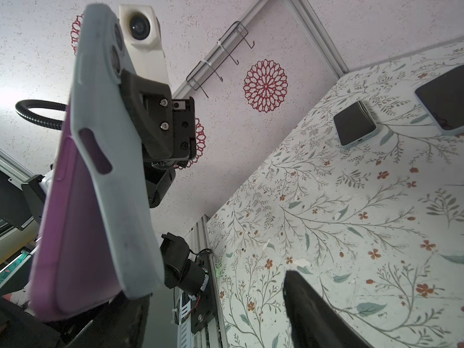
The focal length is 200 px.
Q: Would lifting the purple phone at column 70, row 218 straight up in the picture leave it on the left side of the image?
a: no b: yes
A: b
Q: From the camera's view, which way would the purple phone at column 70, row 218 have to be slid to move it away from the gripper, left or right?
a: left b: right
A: a
